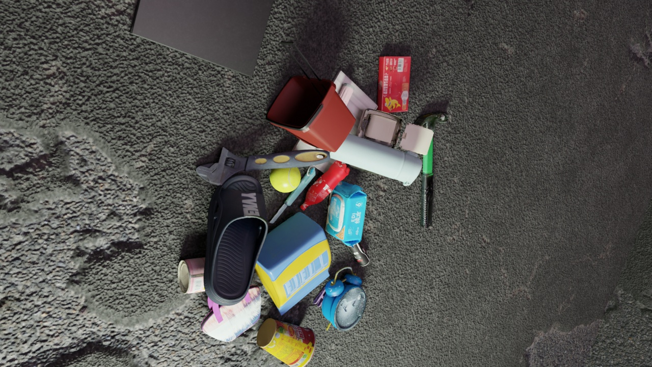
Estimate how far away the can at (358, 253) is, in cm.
119.1
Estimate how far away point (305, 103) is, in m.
0.857
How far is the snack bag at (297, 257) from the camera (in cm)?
105.1
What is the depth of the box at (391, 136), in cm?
112.5
